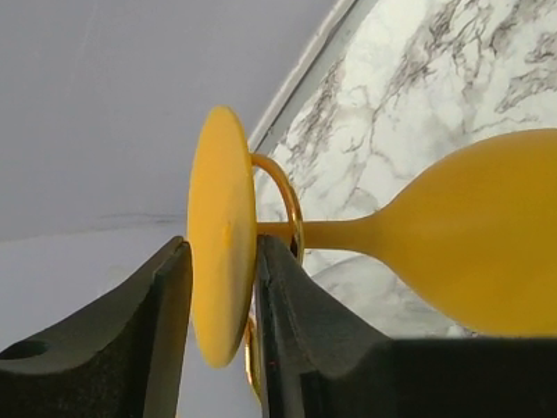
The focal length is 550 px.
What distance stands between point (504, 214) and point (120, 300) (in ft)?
0.374

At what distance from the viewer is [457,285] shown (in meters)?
0.162

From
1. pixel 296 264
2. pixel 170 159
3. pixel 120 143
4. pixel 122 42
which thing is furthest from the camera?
pixel 170 159

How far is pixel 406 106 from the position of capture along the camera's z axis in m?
0.492

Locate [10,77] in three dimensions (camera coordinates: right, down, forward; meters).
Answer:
(-0.238, -0.117, 0.464)

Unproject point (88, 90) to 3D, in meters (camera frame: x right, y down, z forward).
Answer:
(-0.186, -0.115, 0.517)

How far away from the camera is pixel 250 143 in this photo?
0.687 meters

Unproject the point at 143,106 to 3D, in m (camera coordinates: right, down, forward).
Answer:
(-0.143, -0.109, 0.567)

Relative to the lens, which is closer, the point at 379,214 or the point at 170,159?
the point at 379,214

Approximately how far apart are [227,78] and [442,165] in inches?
17.42

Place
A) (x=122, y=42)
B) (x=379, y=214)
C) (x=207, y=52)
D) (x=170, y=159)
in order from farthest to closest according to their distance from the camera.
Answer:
1. (x=170, y=159)
2. (x=207, y=52)
3. (x=122, y=42)
4. (x=379, y=214)

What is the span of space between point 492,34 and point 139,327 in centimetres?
41.4

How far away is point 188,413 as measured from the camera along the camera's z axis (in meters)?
0.630

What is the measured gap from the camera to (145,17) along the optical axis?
47.3 cm

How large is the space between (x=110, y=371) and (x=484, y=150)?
0.148 m

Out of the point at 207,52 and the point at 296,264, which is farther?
the point at 207,52

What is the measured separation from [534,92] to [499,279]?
0.948 ft

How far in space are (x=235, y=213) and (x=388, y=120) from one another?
15.36 inches

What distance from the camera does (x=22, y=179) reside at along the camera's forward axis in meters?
0.581

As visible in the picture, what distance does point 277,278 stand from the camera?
0.108 meters

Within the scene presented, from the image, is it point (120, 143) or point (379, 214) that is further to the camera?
point (120, 143)

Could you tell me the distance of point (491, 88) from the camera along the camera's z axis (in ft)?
1.397

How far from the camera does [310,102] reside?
1.947 ft
